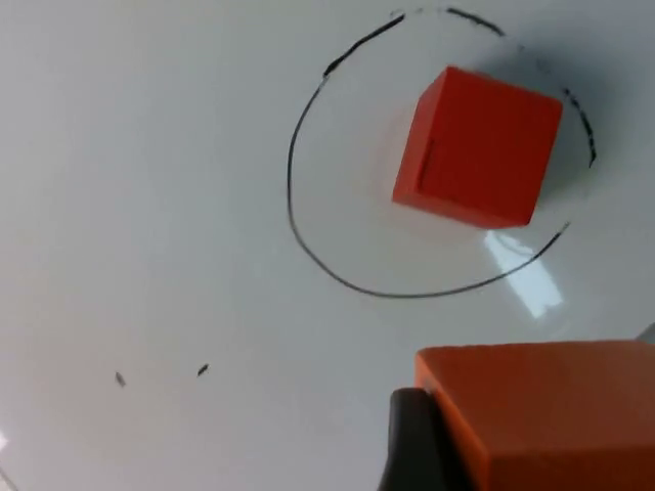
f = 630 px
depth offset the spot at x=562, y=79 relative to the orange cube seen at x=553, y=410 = 204 millimeters
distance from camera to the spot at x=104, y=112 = 290 millimeters
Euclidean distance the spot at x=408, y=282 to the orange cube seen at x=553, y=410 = 200 millimeters
